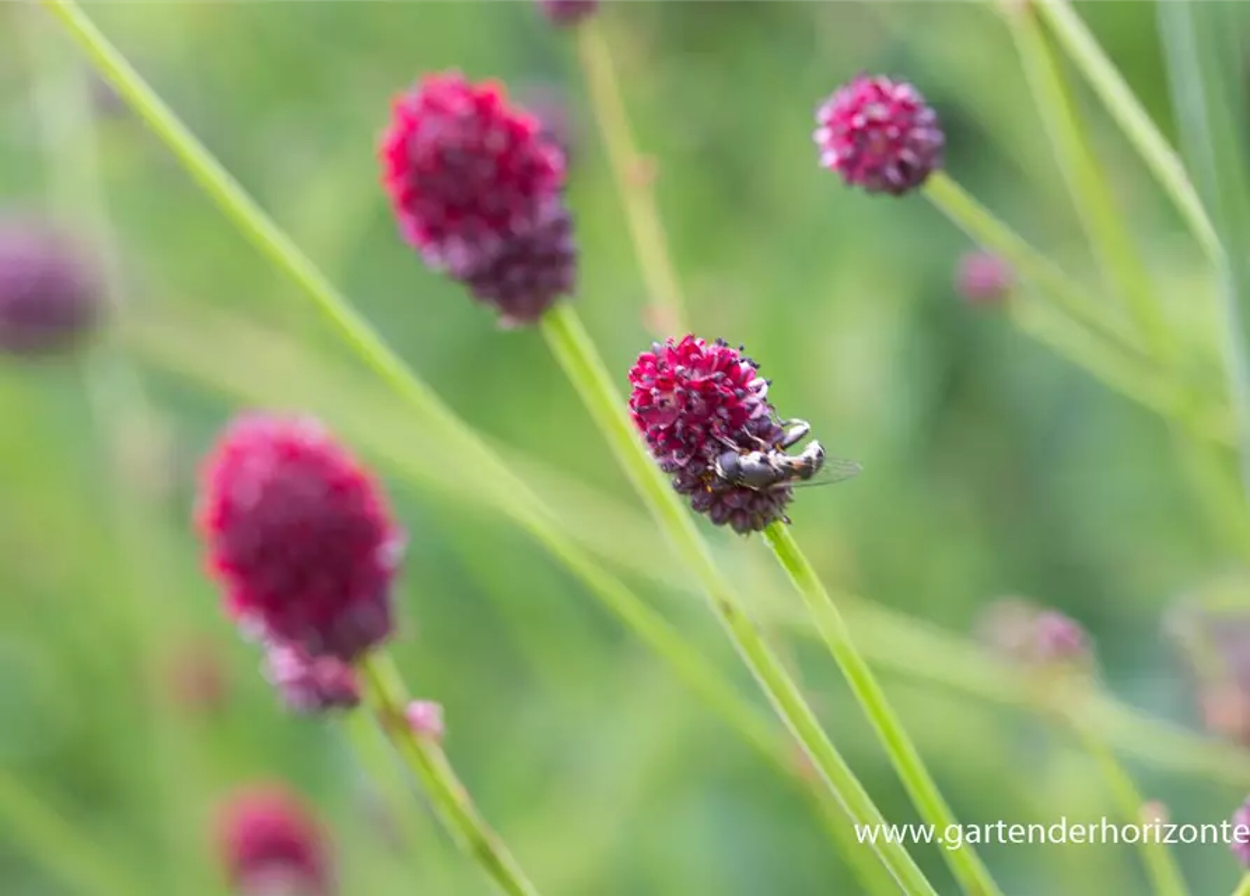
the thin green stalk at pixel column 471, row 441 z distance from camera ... 14 centimeters
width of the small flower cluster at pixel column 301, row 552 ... 1 centimeter
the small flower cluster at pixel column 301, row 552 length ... 2 centimeters
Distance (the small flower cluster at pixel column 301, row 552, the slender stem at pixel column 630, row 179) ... 5 centimeters
